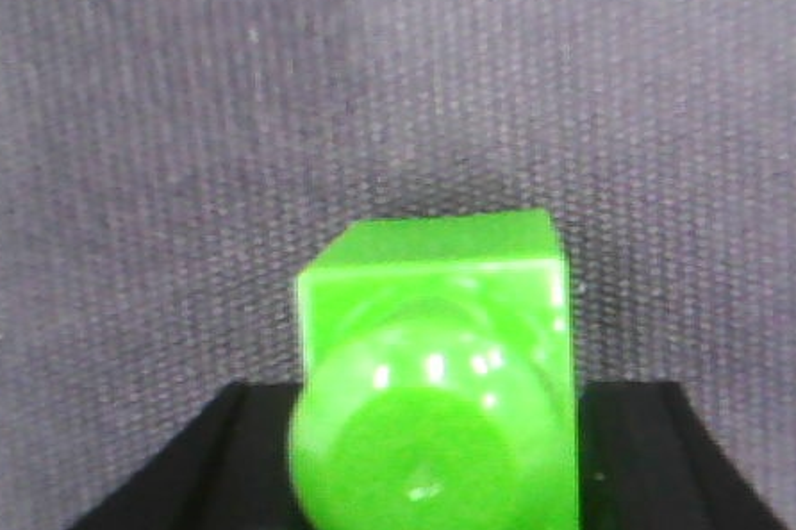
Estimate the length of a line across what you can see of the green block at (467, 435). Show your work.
True size ≈ 2.8 cm
Opposite edges: (289, 447), (576, 429)
Size in the image = sqrt((576 - 289)^2 + (447 - 429)^2) = 288 px
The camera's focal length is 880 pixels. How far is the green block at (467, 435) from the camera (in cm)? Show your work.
Depth = focal length * true size / size in the image = 880 * 2.8 / 288 = 8.6 cm
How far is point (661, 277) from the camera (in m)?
0.134
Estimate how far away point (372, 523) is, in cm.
8.4
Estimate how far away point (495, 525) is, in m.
0.086
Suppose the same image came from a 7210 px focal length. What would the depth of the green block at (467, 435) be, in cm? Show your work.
Depth = focal length * true size / size in the image = 7210 * 2.8 / 288 = 70.1 cm
